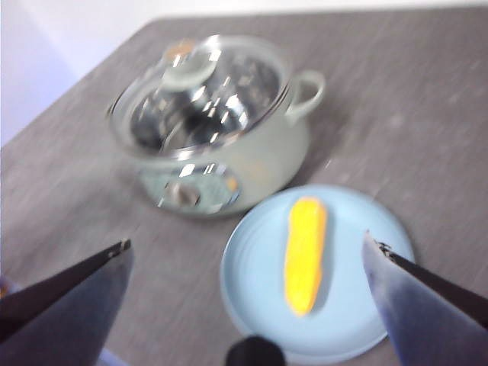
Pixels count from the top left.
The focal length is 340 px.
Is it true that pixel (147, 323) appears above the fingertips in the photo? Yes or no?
No.

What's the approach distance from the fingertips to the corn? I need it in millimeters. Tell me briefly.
Looks like 190 millimetres.

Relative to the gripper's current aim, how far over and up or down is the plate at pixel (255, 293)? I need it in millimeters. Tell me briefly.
7 millimetres right and 179 millimetres down, roughly.

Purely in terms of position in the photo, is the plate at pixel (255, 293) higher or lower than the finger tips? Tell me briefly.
The plate at pixel (255, 293) is lower in the photo.

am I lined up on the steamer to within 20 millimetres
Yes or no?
no

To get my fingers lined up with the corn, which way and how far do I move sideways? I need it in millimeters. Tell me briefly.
Looks like 57 millimetres right.

